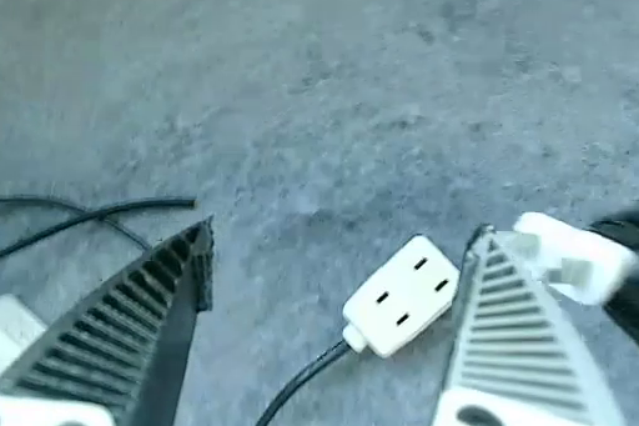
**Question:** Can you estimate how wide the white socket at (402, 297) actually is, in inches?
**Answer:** 1.2 inches

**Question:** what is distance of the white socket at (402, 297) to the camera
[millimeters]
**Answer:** 239 millimeters

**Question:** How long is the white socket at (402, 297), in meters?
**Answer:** 0.057 meters

